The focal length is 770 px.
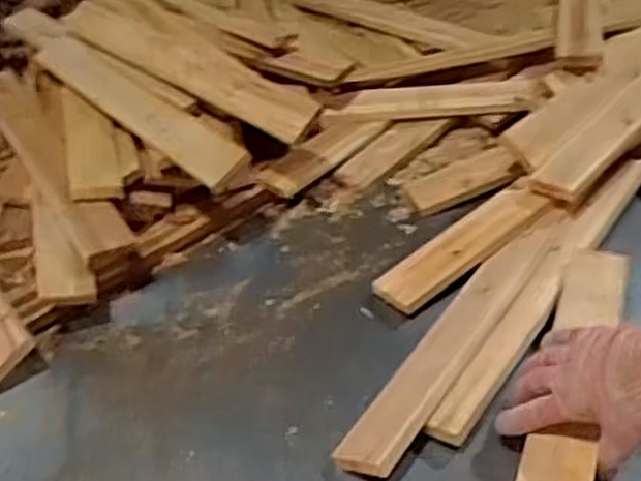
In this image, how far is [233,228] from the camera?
983 mm

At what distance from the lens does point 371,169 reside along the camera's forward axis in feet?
3.294

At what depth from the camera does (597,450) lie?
631 millimetres

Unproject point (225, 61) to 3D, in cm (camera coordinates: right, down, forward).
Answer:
(-12.8, -24.2, 103.6)

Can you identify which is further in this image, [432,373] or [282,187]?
[282,187]

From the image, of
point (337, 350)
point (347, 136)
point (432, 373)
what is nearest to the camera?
point (432, 373)

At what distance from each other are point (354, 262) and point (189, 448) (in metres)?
0.288

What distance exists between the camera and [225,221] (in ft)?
3.280

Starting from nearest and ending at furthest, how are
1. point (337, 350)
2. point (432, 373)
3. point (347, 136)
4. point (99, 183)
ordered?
point (432, 373), point (337, 350), point (99, 183), point (347, 136)

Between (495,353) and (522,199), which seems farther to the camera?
(522,199)

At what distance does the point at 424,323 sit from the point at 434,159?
0.275m

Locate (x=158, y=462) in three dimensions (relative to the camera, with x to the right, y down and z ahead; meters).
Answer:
(-0.150, 0.207, 0.720)

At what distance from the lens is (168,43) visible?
3.569ft

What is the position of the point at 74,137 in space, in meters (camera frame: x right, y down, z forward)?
(-0.320, -0.135, 1.004)

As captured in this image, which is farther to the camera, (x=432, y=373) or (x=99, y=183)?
(x=99, y=183)

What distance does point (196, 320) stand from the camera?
0.849 meters

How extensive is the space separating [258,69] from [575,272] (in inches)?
20.71

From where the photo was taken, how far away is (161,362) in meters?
0.810

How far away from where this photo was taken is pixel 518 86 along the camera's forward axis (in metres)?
1.026

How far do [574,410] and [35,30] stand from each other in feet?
3.338

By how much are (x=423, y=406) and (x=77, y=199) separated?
0.479 m

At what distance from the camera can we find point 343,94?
1058 millimetres

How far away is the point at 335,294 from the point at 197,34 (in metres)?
0.488
